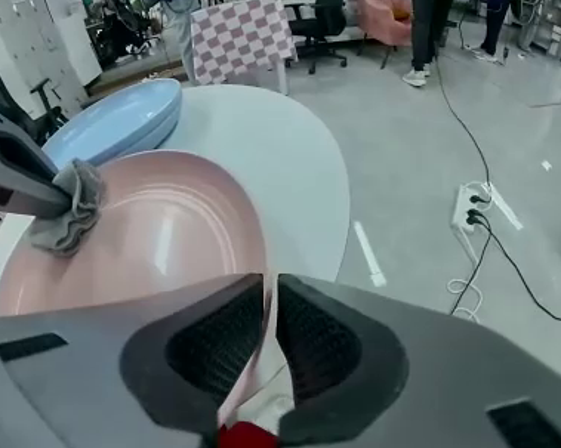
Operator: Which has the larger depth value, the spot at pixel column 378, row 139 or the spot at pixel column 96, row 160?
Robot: spot at pixel column 378, row 139
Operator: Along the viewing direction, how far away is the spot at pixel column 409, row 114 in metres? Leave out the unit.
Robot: 1.264
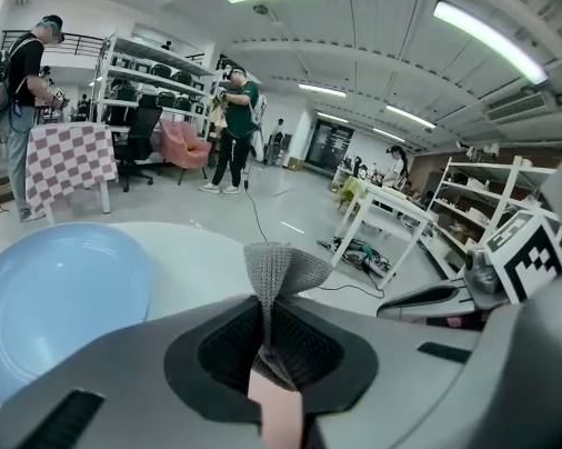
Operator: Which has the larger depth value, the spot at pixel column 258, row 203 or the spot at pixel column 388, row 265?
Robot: spot at pixel column 258, row 203
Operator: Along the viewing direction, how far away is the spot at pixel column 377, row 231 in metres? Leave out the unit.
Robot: 2.763
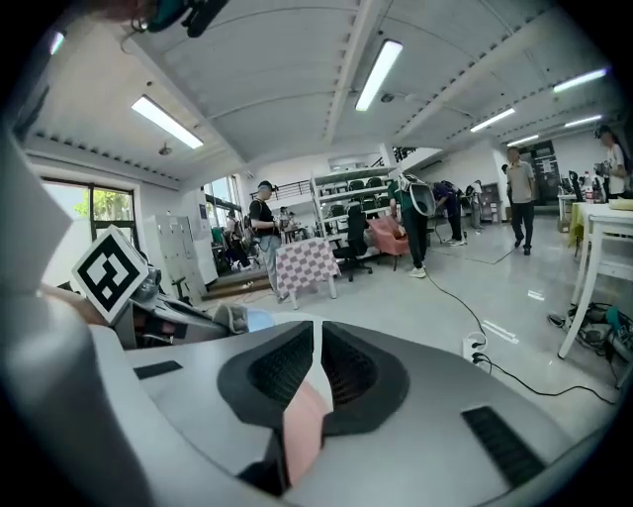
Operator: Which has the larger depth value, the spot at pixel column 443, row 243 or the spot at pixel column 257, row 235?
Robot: spot at pixel column 443, row 243
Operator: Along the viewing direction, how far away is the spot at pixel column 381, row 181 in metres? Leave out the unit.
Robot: 2.741
